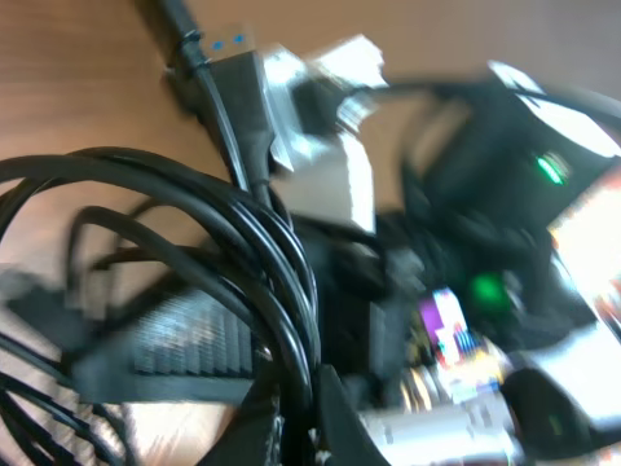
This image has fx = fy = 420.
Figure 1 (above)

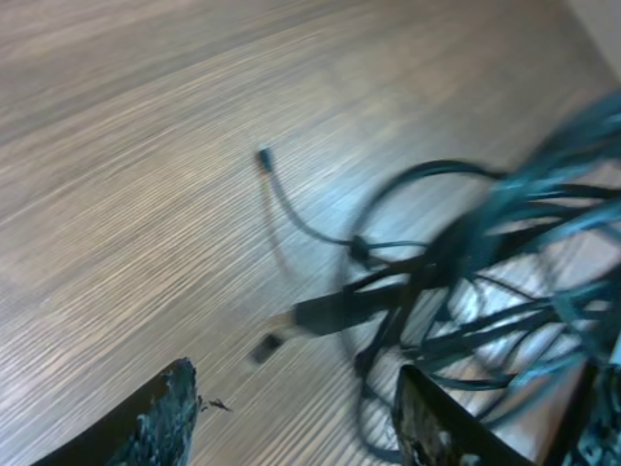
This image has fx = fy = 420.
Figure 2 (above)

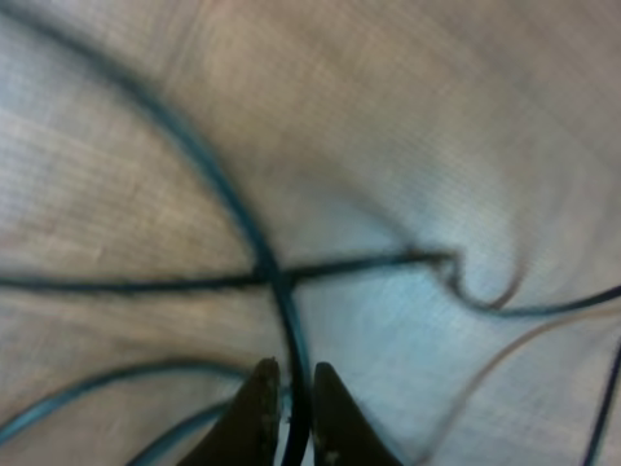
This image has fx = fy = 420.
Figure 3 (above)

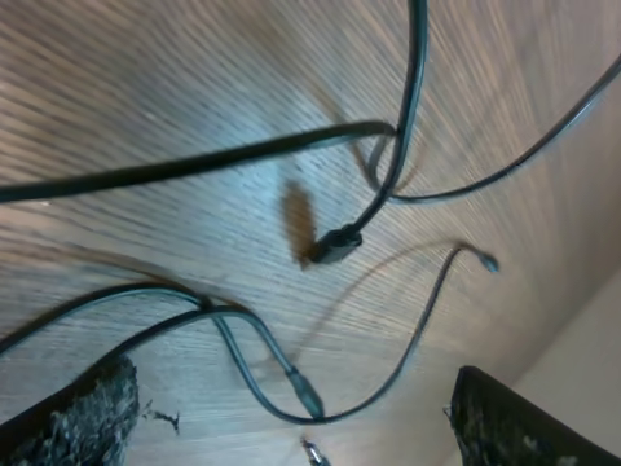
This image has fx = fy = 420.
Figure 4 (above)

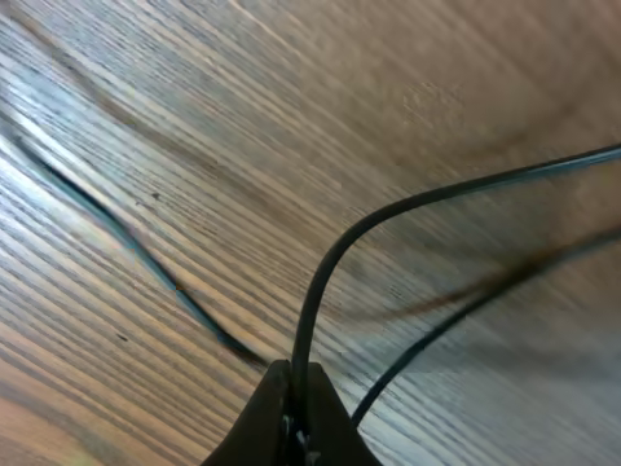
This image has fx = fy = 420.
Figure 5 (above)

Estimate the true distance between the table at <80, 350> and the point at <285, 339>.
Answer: The distance is about 8.3 centimeters.
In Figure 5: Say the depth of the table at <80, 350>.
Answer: It's about 16.5 centimeters away.
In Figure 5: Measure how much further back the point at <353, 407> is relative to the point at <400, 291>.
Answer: Estimated 2.6 centimeters.
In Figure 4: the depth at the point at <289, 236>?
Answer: I'd estimate 16.2 centimeters.
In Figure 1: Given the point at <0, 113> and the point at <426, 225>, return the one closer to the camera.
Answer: The point at <426, 225> sits closer.
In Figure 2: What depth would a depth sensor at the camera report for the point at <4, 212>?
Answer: Approximately 26.5 centimeters.
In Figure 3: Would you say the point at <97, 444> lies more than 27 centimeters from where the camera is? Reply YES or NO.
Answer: NO
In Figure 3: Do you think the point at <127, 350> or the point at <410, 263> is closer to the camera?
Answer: The point at <127, 350> is closest.
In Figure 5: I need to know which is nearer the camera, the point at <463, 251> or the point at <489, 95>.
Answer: The point at <489, 95> is closest.
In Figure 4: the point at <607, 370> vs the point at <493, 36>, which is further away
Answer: The point at <607, 370> is farther.
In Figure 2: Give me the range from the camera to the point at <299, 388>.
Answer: It's 32.3 centimeters away.
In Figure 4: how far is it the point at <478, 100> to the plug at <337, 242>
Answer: Best guess: 9.1 centimeters.
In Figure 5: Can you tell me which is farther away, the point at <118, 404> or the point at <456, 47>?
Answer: That would be the point at <118, 404>.
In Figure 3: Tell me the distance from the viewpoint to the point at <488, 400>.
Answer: Estimated at 17.5 centimeters.
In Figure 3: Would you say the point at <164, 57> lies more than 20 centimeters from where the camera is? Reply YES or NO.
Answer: NO
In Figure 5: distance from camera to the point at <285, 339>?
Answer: Estimated at 15.9 centimeters.
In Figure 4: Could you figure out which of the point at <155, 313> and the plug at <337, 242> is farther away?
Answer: Probably the plug at <337, 242>.
